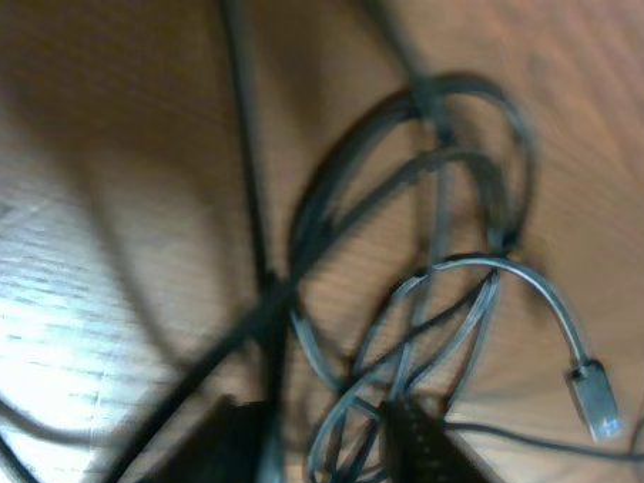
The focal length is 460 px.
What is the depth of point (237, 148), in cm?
13.3
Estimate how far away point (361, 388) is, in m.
0.195
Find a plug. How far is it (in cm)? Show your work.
Location: (589, 379)
Edges: (577, 408), (613, 395)
Size in pixels = √((613 − 577)² + (408 − 395)²) = 38 px
Actual size ≈ 2.6 cm
Depth = focal length × actual size / size in pixels = 460 × 2.6 / 38 = 31.5 cm
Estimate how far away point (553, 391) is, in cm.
28.2
